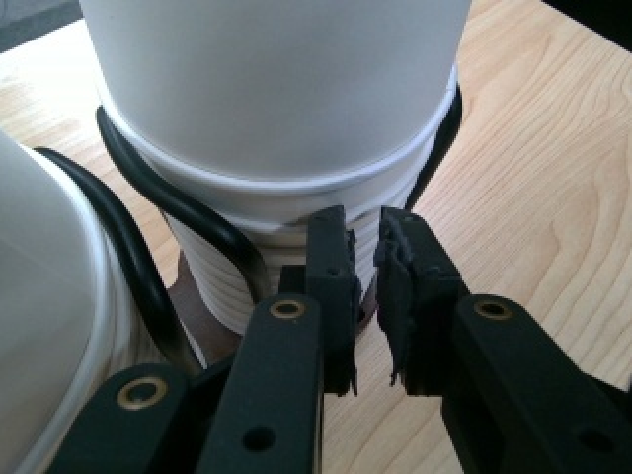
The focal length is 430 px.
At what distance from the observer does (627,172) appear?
28.5 cm

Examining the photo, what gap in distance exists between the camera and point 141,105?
0.251 ft

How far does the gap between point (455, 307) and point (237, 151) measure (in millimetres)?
47

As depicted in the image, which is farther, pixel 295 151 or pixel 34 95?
pixel 34 95

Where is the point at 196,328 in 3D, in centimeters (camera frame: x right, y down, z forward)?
(-5.8, 4.4, 20.8)

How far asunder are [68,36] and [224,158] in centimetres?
31.2

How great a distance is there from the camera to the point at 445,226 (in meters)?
0.26

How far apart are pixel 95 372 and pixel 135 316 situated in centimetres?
1.4

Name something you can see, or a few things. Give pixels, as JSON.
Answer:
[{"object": "black wire ring", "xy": [188, 212]}]

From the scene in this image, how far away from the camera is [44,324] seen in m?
0.07

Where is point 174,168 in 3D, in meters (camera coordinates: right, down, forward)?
(-0.027, -0.013, 0.084)

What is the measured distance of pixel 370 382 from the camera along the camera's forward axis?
0.689 ft

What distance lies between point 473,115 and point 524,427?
0.940 feet

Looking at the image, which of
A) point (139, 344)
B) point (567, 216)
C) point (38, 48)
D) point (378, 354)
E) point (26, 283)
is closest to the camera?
point (26, 283)

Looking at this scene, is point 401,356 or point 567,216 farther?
point 567,216

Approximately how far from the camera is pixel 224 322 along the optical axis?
0.20 meters

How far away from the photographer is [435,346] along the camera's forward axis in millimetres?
81

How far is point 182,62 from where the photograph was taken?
73mm
